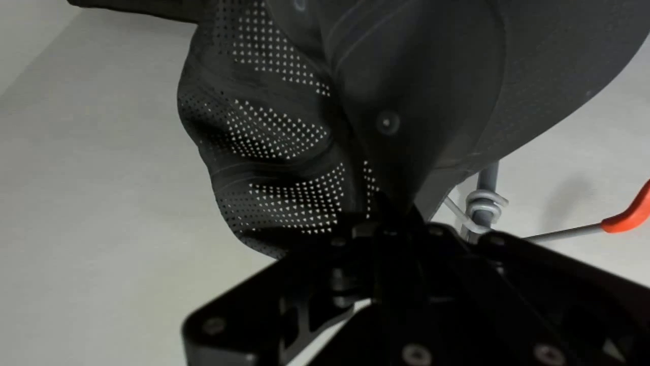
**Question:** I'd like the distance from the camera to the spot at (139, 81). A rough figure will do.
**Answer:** around 40 in

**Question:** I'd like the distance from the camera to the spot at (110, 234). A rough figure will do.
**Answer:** around 31 in

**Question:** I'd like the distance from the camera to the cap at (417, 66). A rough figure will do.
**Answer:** around 6 in

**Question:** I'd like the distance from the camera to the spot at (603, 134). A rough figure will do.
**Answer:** around 30 in

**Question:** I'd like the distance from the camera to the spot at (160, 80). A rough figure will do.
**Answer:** around 39 in

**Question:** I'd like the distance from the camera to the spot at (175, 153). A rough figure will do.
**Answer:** around 35 in

